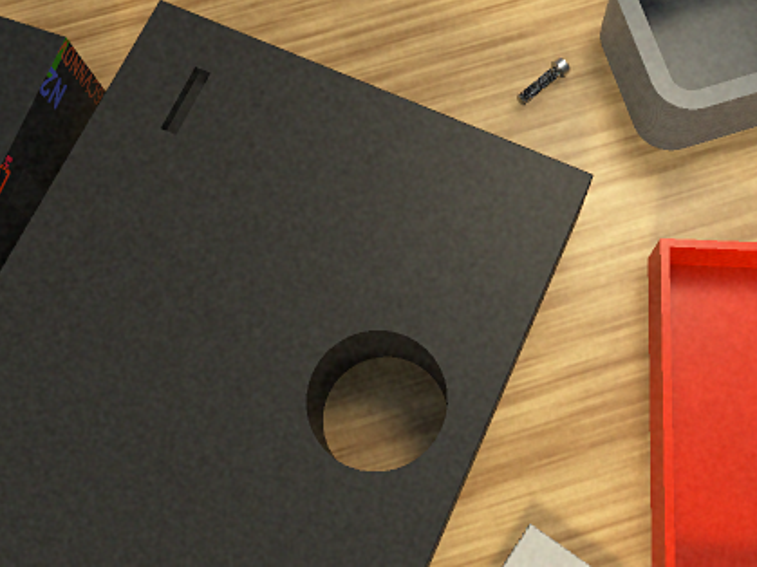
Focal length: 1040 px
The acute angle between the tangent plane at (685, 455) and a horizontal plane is 0 deg.
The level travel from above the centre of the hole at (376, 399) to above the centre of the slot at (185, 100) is 5.0 in.
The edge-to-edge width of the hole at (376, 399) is 1.8 in.
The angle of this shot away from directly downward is 15 deg.
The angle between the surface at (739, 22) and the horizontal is 0 deg.
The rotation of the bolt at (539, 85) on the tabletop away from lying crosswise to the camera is 40 deg.
